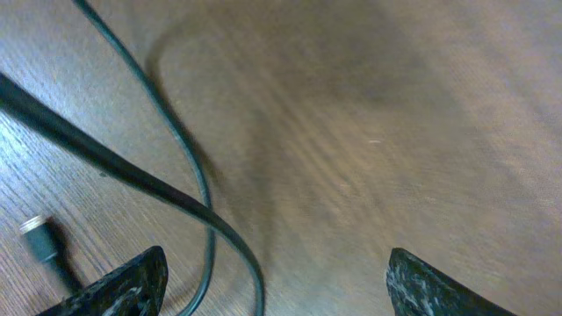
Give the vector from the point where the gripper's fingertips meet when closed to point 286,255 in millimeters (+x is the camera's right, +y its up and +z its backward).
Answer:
(5, -26, -82)

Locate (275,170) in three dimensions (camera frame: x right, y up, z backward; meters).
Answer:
(-0.002, -0.008, -0.180)

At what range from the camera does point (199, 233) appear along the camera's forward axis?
0.18 metres

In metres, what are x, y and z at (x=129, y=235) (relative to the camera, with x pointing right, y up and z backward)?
(-0.094, -0.049, -0.178)

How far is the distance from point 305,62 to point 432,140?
95mm

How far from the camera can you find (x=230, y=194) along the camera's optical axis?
17.9 centimetres

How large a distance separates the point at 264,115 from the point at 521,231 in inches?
6.97

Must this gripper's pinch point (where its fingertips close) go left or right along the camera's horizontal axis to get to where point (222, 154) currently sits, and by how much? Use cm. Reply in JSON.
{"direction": "left", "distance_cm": 3.5}

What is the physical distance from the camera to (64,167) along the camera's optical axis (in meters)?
0.18

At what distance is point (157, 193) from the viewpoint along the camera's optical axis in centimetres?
17.7

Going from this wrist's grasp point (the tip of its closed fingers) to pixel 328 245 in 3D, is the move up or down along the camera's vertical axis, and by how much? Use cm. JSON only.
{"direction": "down", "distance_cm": 2.0}

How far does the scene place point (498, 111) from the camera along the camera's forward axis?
0.18 metres

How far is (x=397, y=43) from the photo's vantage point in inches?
7.26

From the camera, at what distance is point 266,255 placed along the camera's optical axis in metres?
0.18

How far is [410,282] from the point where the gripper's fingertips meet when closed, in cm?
4.0

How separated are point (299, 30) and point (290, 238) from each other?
0.13m

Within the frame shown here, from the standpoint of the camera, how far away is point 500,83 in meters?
0.18

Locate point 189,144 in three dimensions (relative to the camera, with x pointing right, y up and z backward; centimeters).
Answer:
(-5.7, 0.8, -18.1)

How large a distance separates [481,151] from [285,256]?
0.463ft

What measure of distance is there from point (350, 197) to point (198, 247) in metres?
0.10

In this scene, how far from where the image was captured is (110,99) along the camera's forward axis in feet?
0.60

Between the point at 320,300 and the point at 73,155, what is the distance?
0.18 meters
